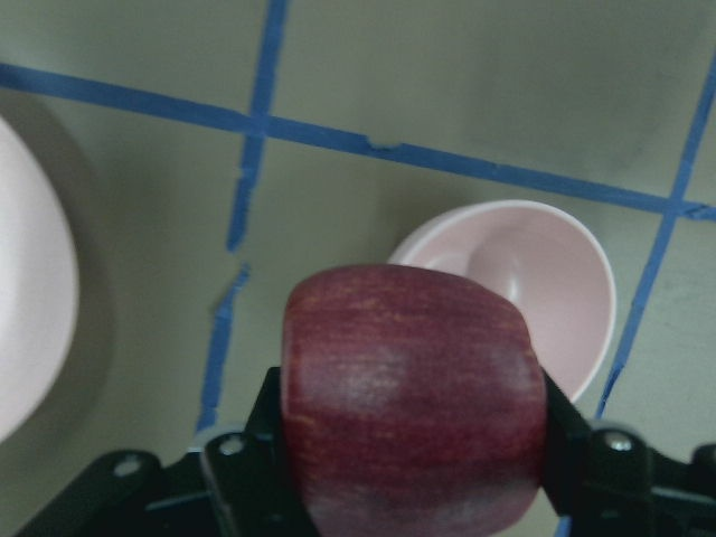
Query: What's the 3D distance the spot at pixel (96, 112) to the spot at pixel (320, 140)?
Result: Close to 3.9 inches.
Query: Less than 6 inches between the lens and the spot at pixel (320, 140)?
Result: Nope
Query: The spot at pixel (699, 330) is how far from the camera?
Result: I'd say 13.3 inches.
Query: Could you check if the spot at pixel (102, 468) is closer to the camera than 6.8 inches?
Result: Yep
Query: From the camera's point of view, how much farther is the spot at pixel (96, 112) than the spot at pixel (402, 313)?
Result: 4.0 inches behind.
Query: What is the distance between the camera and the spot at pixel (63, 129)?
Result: Its depth is about 9.0 inches.
